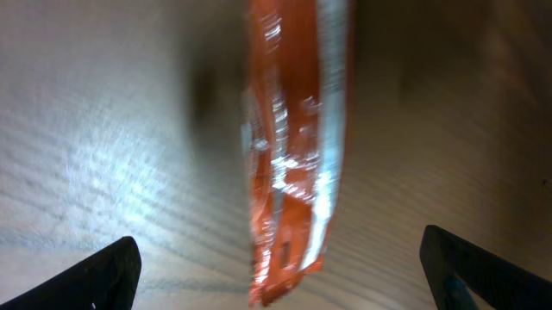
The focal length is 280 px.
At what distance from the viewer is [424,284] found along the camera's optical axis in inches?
7.79

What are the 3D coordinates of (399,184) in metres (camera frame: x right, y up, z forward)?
(0.075, -0.018, 0.166)

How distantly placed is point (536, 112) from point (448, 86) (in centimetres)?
6.2

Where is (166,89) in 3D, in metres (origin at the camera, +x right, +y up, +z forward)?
(-0.050, 0.030, 0.130)

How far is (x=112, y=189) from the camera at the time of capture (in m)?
0.14

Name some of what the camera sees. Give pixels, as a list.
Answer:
- orange foil packet (289, 155)

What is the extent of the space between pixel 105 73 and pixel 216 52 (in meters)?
0.05

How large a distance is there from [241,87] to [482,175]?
0.16 meters

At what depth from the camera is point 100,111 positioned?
129 mm

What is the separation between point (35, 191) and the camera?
13.8 centimetres

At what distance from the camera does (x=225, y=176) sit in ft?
0.49

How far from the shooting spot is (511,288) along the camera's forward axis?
61mm

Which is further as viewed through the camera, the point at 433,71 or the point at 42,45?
the point at 433,71

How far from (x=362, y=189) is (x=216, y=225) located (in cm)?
8.7

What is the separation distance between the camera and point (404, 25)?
13.4 centimetres

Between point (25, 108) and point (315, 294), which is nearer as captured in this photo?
point (25, 108)

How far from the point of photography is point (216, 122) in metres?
0.14

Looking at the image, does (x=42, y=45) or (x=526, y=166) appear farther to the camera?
(x=526, y=166)
